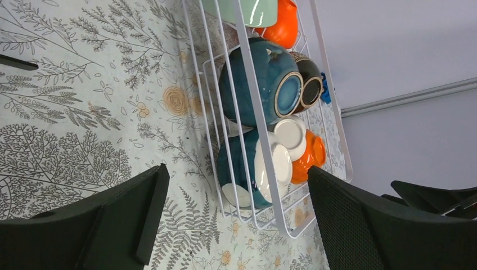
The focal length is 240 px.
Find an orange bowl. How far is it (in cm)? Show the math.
Location: (313, 157)
Endpoints: (299, 183), (319, 137)
Span in pixels = √((319 − 299)² + (183 − 137)²) = 50 px
Actual span ≈ 9.6 cm
Depth = focal length × actual span ÷ span in pixels = 240 × 9.6 ÷ 50 = 46.1 cm
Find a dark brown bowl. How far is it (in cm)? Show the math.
Location: (309, 70)
Endpoints: (306, 56), (308, 107)
Span in pixels = √((308 − 306)² + (107 − 56)²) = 51 px
Actual span ≈ 8.5 cm
Depth = focal length × actual span ÷ span in pixels = 240 × 8.5 ÷ 51 = 40.0 cm
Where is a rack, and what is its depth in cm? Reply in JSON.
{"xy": [285, 230], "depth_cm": 24.1}
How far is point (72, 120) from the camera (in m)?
0.213
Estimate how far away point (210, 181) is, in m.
0.331
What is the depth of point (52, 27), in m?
0.214
